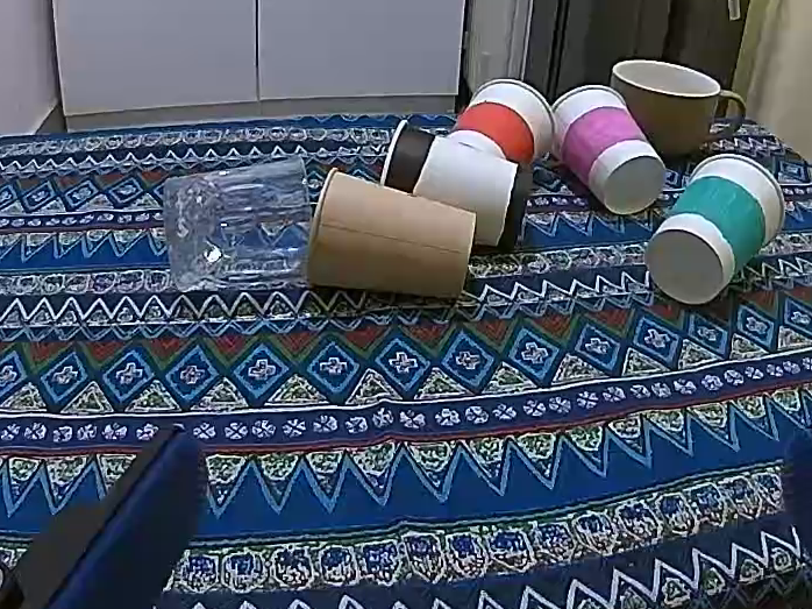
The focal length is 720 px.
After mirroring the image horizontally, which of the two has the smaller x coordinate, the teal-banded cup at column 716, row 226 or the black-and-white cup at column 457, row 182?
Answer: the teal-banded cup
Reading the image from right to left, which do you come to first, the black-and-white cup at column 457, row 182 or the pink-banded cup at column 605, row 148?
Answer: the pink-banded cup
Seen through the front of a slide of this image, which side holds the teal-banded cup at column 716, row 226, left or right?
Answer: right
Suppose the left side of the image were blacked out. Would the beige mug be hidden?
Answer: no
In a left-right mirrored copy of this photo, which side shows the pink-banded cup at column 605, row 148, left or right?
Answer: left
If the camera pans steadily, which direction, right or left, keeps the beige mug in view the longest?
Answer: right
